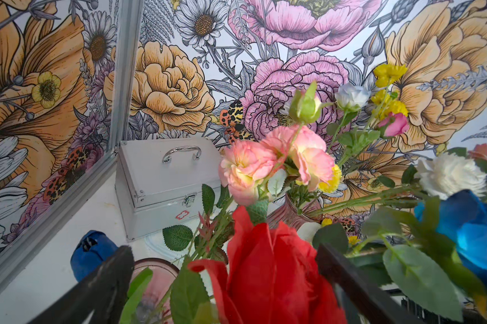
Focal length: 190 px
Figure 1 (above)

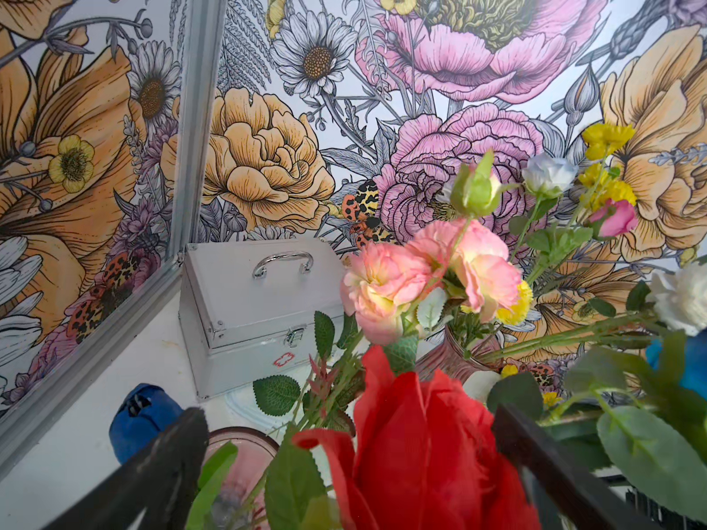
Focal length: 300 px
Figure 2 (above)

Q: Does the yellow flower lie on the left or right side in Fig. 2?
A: Left.
